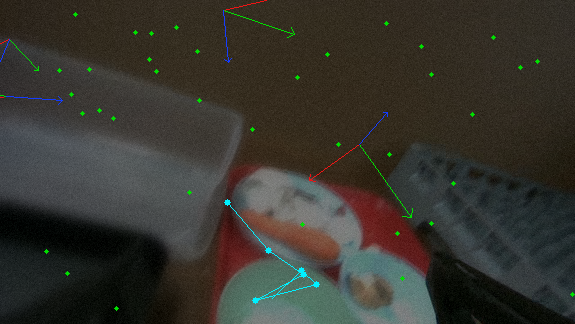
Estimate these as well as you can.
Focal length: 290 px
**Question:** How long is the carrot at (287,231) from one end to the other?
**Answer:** The actual length of the carrot at (287,231) is close to 12.8 centimetres.

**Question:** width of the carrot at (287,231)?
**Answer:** The span of the carrot at (287,231) from edge to edge is 2.8 centimetres.

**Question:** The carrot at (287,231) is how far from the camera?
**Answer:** From the lens, the carrot at (287,231) is about 35.1 centimetres away.

